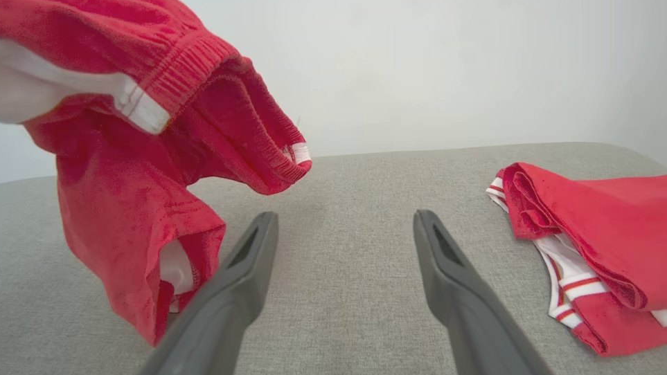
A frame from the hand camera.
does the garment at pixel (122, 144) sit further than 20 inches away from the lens no
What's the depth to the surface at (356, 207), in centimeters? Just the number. 34.8
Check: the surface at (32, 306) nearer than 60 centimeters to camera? yes
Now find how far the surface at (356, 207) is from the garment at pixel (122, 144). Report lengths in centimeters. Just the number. 21.9
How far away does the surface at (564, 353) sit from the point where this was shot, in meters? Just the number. 0.199
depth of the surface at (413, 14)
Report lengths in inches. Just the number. 21.4
